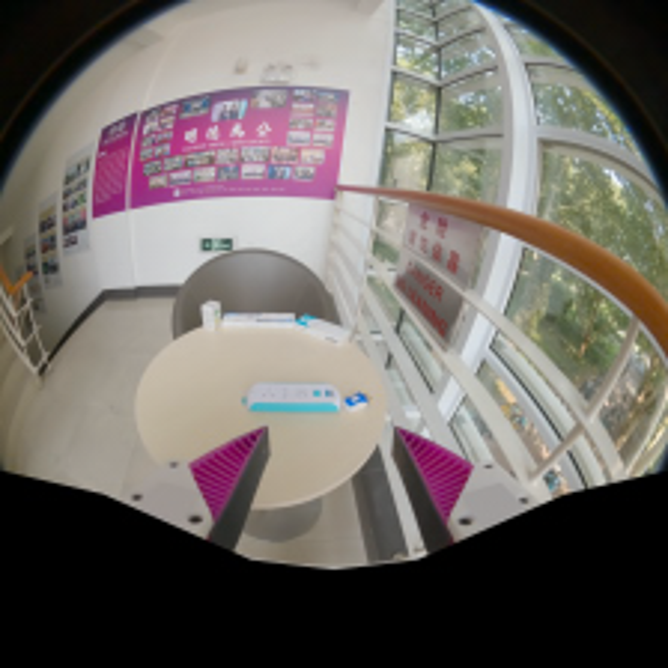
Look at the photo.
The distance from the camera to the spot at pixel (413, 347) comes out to 2.9 metres.
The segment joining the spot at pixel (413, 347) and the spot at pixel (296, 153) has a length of 2.4 metres.
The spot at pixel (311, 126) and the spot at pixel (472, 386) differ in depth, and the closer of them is the spot at pixel (472, 386).
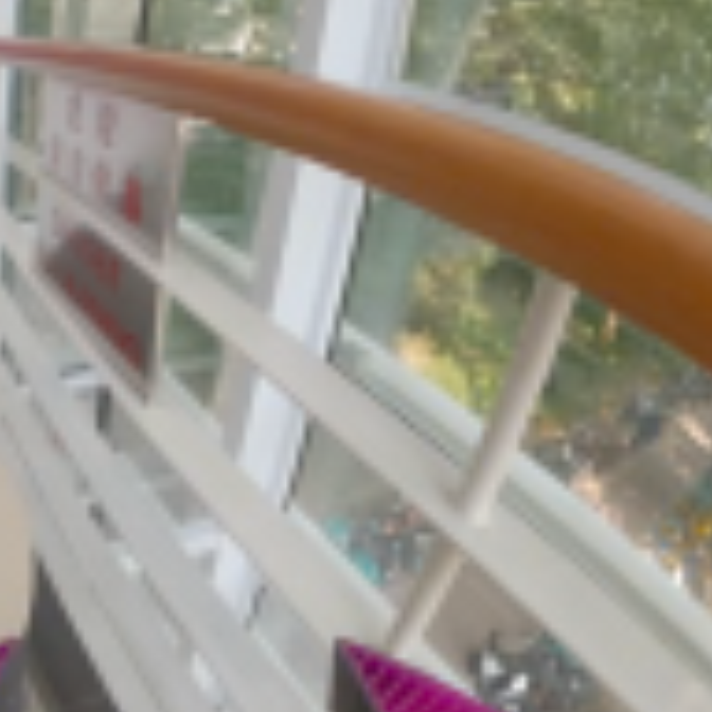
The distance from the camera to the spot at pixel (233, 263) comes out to 2.2 metres.
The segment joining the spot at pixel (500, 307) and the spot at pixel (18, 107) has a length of 2.1 metres.
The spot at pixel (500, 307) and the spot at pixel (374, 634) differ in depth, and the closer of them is the spot at pixel (374, 634).
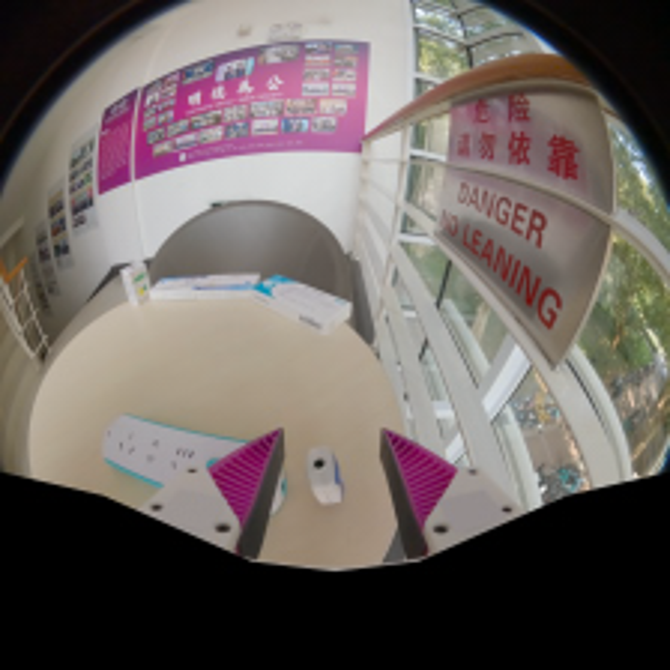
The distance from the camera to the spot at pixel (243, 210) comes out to 1.0 metres.
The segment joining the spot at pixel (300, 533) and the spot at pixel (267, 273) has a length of 1.0 metres.
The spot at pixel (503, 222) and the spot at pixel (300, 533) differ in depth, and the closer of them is the spot at pixel (300, 533).
